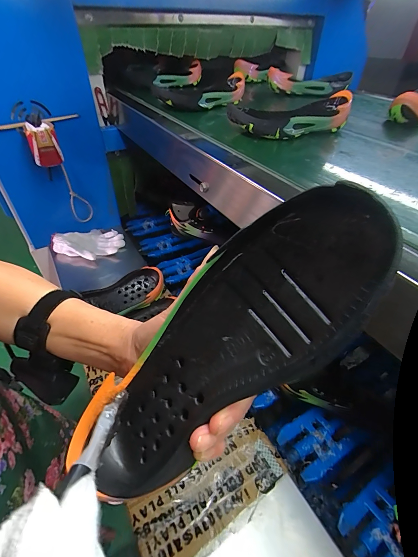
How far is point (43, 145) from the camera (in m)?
0.663
